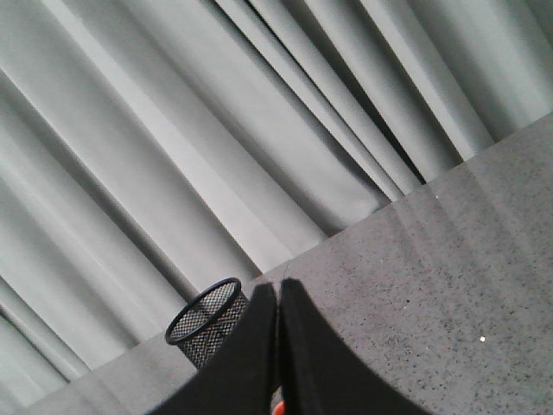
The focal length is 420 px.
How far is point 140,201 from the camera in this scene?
693 mm

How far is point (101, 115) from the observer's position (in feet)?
2.23

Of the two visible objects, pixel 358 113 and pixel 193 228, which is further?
pixel 193 228

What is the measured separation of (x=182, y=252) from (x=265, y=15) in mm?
396

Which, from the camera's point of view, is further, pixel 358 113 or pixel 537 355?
pixel 358 113

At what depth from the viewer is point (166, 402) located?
0.211ft

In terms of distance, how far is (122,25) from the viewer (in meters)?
0.64

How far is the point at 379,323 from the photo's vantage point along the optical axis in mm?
388

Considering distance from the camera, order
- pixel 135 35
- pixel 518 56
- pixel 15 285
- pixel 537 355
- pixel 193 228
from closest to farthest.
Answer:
pixel 537 355 → pixel 518 56 → pixel 135 35 → pixel 193 228 → pixel 15 285

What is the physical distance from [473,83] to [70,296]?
756 mm

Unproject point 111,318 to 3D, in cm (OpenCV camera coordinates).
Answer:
(-31.7, 22.6, 80.2)

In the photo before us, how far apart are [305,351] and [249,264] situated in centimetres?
66.2

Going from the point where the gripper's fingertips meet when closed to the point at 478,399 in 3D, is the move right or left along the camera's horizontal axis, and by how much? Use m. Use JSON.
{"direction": "right", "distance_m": 0.120}

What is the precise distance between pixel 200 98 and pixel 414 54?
320mm

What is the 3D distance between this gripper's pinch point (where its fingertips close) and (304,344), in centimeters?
3.7

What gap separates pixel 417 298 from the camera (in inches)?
15.18

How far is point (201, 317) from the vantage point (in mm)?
443

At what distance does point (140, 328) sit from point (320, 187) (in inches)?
17.17

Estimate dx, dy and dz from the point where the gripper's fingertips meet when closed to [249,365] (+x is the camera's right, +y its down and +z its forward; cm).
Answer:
(-0.6, -0.3, -4.3)

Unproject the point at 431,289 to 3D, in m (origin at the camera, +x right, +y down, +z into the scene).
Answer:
(0.137, 0.082, 0.384)

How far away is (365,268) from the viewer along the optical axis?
0.50 m

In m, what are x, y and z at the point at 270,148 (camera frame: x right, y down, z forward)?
(-0.014, -0.081, 0.681)

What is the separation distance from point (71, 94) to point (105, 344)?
45.3 centimetres

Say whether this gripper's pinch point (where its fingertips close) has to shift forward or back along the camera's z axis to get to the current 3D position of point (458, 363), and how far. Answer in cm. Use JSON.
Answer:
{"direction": "forward", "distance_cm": 17.5}

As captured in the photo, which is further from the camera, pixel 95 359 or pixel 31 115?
pixel 95 359

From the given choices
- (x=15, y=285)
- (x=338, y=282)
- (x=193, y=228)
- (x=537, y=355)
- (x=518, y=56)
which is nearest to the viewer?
(x=537, y=355)

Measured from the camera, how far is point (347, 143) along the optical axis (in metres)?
0.64
